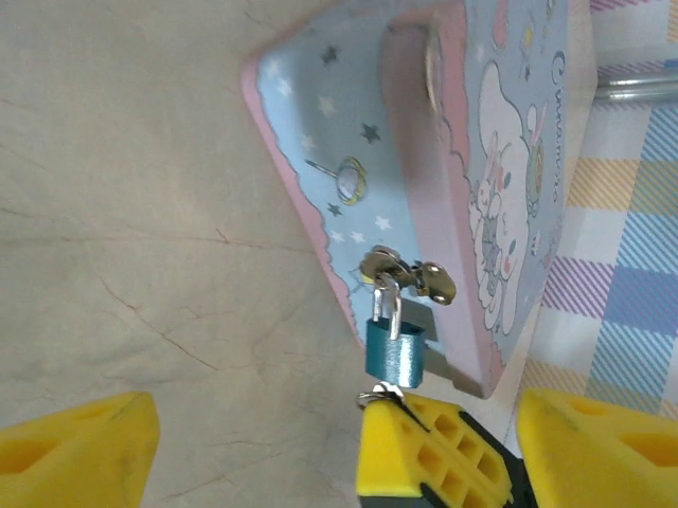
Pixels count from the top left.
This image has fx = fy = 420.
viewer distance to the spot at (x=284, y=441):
7.9 inches
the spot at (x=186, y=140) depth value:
5.3 inches
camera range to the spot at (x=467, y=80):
4.6 inches
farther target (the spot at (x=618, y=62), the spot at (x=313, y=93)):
the spot at (x=618, y=62)
